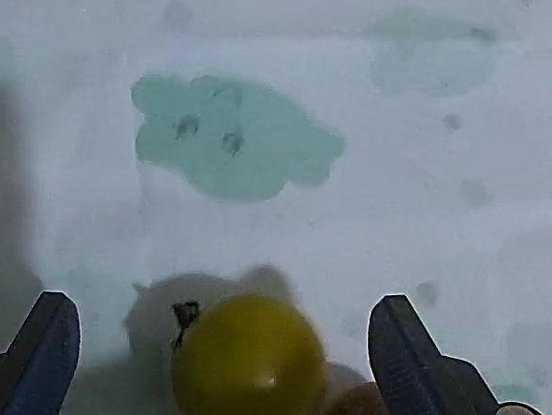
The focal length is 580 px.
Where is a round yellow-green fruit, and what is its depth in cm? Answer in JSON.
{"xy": [247, 362], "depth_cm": 11.4}
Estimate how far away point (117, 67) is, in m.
0.185
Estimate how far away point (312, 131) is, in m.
0.184
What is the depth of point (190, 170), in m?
0.170
